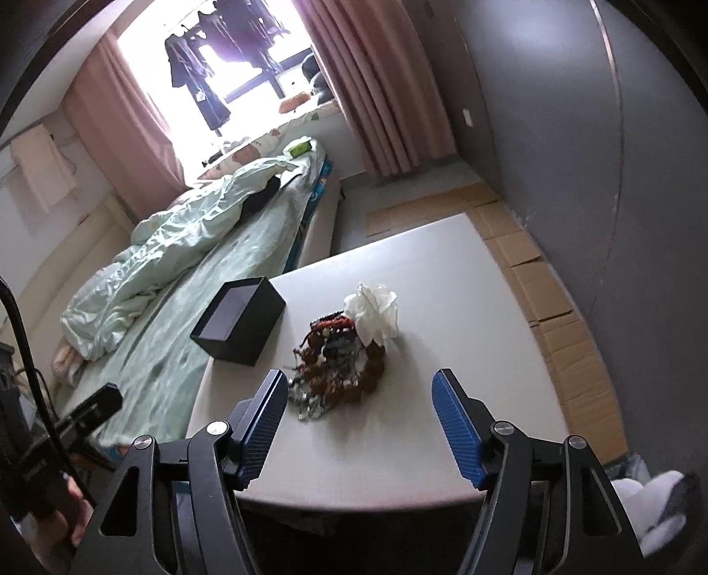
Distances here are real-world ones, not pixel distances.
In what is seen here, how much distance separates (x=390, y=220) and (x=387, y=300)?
3.746ft

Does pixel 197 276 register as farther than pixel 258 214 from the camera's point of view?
No

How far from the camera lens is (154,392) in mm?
402

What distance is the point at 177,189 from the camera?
1.609m

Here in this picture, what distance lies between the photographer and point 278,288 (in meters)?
0.447

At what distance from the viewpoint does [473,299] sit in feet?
0.898

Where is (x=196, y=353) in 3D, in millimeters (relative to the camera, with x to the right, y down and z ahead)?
(-287, 87, 421)

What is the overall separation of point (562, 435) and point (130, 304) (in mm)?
1190

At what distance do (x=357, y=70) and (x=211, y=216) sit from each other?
1.153 m

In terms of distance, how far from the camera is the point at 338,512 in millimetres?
178

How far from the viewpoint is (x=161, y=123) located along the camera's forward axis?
4.132 feet

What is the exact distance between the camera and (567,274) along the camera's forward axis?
25.48 inches

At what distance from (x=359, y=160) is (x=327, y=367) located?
1.731 metres

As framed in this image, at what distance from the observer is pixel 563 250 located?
634 mm

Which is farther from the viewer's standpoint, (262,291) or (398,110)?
(398,110)

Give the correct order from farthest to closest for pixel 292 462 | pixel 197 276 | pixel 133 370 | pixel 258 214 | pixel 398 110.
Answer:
pixel 398 110, pixel 258 214, pixel 197 276, pixel 133 370, pixel 292 462

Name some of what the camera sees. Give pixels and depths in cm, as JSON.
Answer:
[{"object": "empty dark lidless box", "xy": [239, 321], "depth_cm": 32.7}, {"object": "pale low table", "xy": [442, 309], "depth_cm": 28.4}, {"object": "white fabric flower", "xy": [374, 309], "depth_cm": 25.2}, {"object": "crumpled quilt", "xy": [176, 239], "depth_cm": 77.3}, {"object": "floor", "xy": [553, 300], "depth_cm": 67.5}]

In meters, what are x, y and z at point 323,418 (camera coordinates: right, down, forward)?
(-0.034, 0.113, 0.254)
